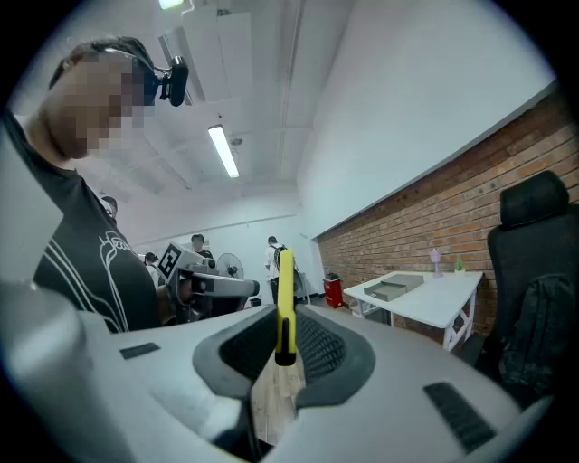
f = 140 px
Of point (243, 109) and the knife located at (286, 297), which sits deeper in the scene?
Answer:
Point (243, 109) is deeper.
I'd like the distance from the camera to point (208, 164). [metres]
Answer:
Depth: 2.444 metres.
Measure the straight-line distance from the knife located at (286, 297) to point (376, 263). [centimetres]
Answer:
The distance is about 160.4 centimetres.
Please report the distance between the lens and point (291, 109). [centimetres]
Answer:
I'd estimate 155.0 centimetres.
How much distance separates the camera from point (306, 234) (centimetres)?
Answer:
About 320.6 centimetres from the camera.
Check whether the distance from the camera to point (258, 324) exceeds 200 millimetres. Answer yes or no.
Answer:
No.
